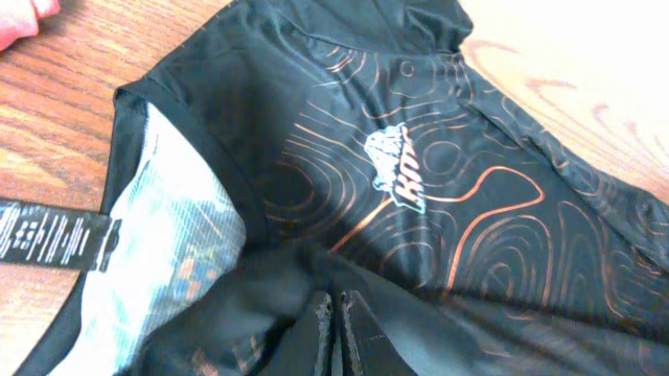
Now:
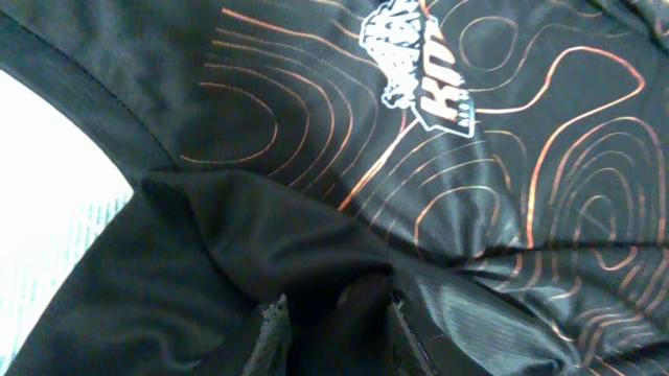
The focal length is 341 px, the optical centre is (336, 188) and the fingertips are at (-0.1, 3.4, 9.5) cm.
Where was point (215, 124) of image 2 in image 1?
[282, 186]
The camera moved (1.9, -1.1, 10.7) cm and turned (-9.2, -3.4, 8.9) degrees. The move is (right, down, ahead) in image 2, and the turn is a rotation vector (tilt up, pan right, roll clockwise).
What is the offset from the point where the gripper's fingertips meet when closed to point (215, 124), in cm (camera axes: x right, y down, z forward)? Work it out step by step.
In image 1: (282, 186)
Lens distortion: small
With the camera's turn undone = (282, 186) rotated by (9.2, 3.4, -8.9) degrees = (298, 138)
Disparity in x = 298 − 215 = 83 px
Pixels from centre = 298 − 336 = -38 px
Depth = (focal length × move right − pixels from centre × move ahead) ÷ disparity = (341 × 1.9 − (-38) × 10.7) ÷ 83 = (647.9 − (-406.6)) ÷ 83 = 1054.5 ÷ 83 = 12.7 cm
Right of the camera = (x − centre x) × depth ÷ focal length = (215 − 336) × 12.7 ÷ 341 = -4.5 cm
Down from the camera = (y − centre y) × depth ÷ focal length = (124 − 188) × 12.7 ÷ 341 = -2.4 cm
Offset = (right, down, depth) − fingertips = (-4.5, -2.4, 12.7) − (-0.1, 3.4, 9.5) = (-4.4, -5.8, 3.2) cm
If I closed now, would that point be between the fingertips? no
